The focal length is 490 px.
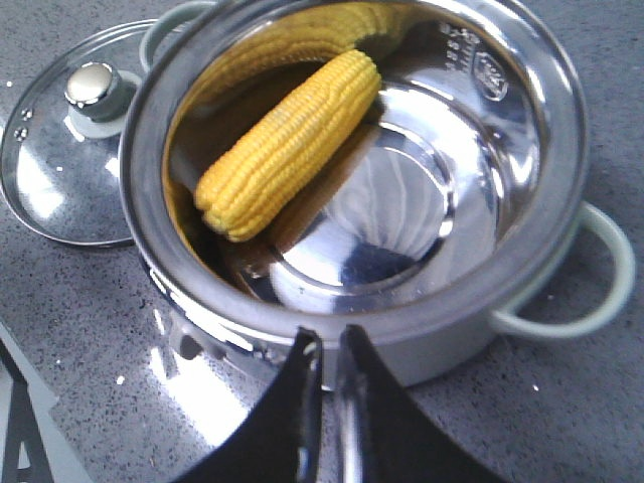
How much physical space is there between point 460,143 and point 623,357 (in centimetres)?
17.1

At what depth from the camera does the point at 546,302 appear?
1.104ft

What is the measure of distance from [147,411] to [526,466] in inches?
9.61

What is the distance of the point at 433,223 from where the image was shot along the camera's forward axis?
0.34 meters

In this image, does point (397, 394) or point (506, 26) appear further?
point (506, 26)

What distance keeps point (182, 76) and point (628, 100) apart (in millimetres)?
344

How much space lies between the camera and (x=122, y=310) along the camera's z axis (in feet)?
1.21

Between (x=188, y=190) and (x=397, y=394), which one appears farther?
(x=188, y=190)

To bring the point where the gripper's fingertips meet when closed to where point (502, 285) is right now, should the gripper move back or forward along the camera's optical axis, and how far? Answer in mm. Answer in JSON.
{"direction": "forward", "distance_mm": 97}

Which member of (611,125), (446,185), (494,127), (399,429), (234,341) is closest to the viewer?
(399,429)

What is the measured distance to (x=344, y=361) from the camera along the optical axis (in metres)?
0.10

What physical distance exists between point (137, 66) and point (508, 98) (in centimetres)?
35.2

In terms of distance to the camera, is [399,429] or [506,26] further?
[506,26]

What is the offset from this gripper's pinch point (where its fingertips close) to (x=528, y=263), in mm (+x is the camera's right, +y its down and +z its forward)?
(88, -18, 99)

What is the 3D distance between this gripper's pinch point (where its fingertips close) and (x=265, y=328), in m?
0.10

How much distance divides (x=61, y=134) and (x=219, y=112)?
211 millimetres

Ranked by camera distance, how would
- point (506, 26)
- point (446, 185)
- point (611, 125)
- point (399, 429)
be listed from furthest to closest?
point (611, 125) → point (446, 185) → point (506, 26) → point (399, 429)

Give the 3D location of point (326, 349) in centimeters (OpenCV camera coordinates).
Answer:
(0.0, 5.1, 21.1)

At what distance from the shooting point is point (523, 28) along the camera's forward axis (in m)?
0.27

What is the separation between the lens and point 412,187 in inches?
13.81

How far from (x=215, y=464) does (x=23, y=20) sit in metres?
0.60

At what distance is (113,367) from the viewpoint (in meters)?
0.35

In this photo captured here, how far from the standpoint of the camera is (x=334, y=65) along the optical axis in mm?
333

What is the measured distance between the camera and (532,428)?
30.4 centimetres

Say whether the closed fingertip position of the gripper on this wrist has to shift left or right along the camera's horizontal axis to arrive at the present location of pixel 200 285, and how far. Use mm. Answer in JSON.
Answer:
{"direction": "left", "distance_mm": 59}

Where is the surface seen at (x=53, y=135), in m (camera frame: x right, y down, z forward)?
(-0.246, -0.086, 0.449)

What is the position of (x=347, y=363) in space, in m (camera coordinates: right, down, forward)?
(0.004, 0.026, 0.096)
